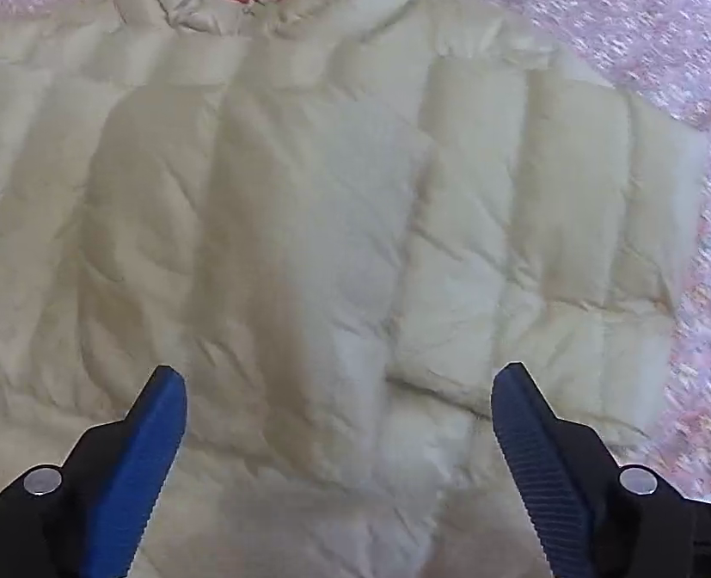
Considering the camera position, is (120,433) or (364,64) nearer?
(120,433)

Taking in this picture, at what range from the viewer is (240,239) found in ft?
0.695

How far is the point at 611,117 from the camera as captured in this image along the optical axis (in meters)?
0.232

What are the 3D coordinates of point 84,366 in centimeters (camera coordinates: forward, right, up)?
(23.5, -12.9, -3.9)

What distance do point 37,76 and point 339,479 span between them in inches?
10.00

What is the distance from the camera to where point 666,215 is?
223 mm

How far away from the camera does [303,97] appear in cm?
22.1

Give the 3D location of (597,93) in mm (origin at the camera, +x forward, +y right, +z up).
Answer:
(235, 120, 94)

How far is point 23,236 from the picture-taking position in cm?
23.2

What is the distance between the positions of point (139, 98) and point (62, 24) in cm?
12.7

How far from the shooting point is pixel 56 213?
230 mm

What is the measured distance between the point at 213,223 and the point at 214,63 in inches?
3.97

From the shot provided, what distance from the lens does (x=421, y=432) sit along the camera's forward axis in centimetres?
21.6

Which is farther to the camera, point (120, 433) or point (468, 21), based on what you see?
point (468, 21)

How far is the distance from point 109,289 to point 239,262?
66 millimetres

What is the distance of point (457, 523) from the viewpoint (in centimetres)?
20.2

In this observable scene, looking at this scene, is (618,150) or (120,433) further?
(618,150)

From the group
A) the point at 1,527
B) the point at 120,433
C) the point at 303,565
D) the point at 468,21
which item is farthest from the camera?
the point at 468,21

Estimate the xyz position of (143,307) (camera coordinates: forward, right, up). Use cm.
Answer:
(22.1, -9.1, -0.9)

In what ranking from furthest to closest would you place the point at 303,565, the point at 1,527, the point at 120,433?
the point at 303,565 > the point at 120,433 > the point at 1,527

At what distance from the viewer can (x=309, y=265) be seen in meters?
0.212

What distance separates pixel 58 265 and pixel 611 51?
0.358 meters

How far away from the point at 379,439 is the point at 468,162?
0.125 m
